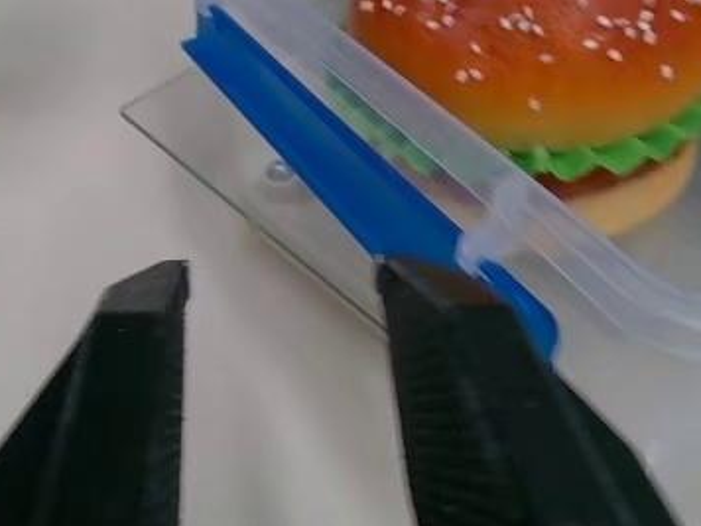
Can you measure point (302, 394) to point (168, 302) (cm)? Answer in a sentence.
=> I'd say 13.5 centimetres.
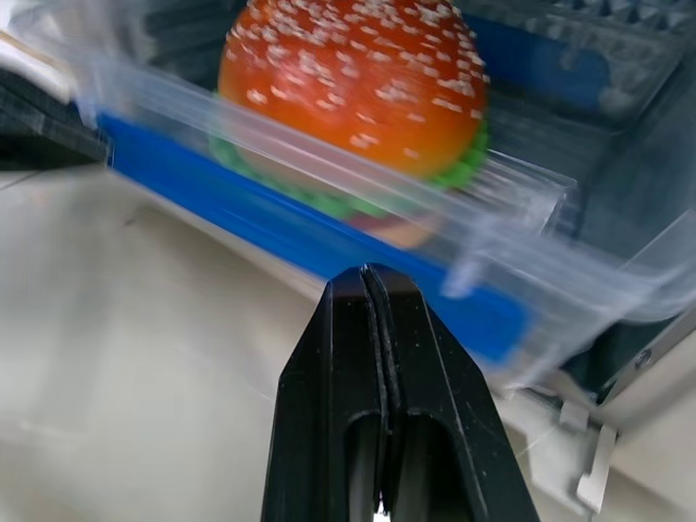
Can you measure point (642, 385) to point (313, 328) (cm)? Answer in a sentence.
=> I'd say 9.8 centimetres.
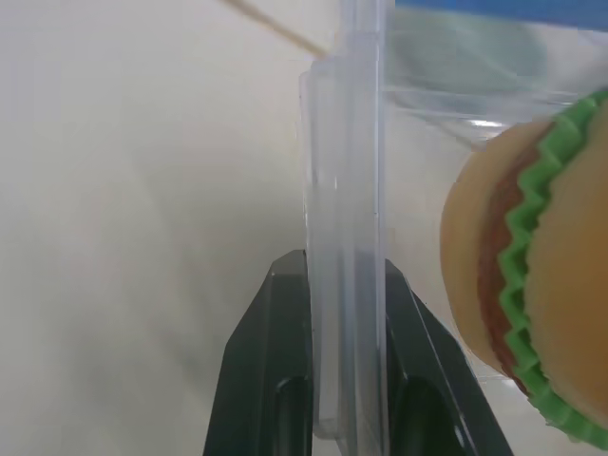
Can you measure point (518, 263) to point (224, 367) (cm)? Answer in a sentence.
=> I'd say 6.2 centimetres.
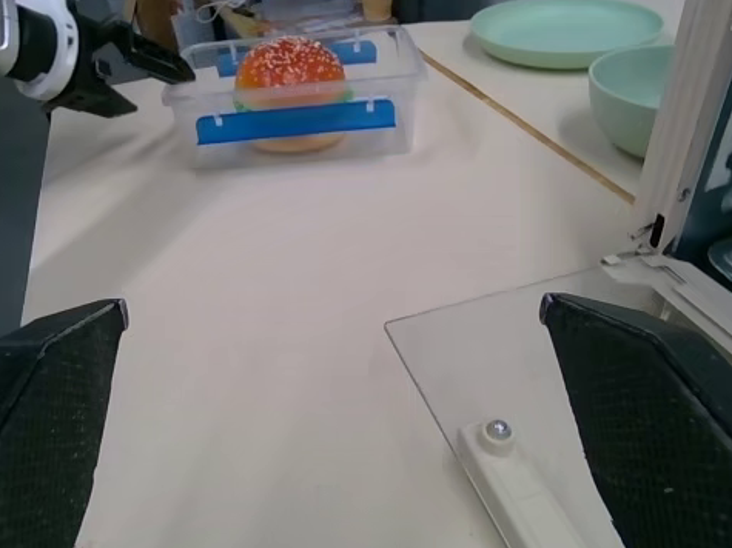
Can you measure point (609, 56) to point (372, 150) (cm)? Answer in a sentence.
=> I'd say 18.9 centimetres.
